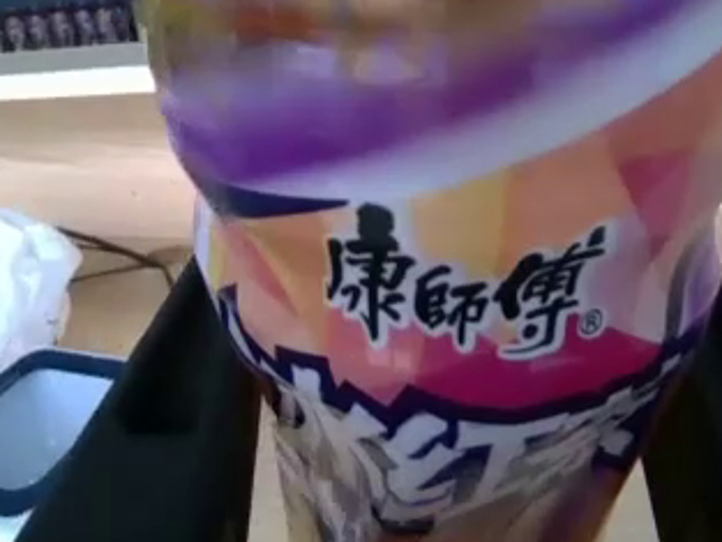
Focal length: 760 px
the bottle at (x=492, y=259) camera depth - 6.8 cm
estimated 3D distance, point (x=492, y=74) to the bottle at (x=492, y=259) - 1.7 cm
distance from camera to point (x=515, y=257) - 6.8 cm
point (x=321, y=377) depth - 8.0 cm
point (x=423, y=271) z distance from camera - 6.9 cm
